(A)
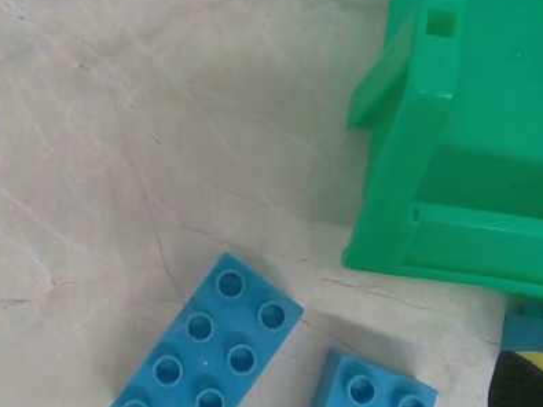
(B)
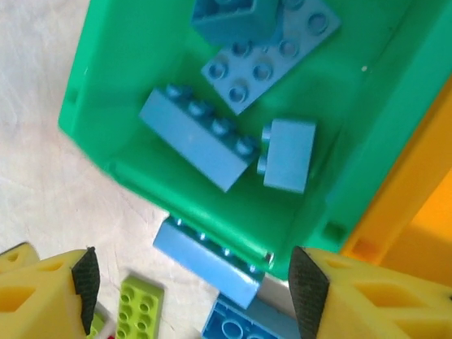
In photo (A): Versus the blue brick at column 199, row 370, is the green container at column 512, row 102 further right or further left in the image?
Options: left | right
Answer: right
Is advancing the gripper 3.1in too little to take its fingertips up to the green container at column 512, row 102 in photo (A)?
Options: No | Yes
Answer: Yes
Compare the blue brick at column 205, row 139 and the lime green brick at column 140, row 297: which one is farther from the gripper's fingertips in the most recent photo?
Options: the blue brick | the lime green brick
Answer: the lime green brick
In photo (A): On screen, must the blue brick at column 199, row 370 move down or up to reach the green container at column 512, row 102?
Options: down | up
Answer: up
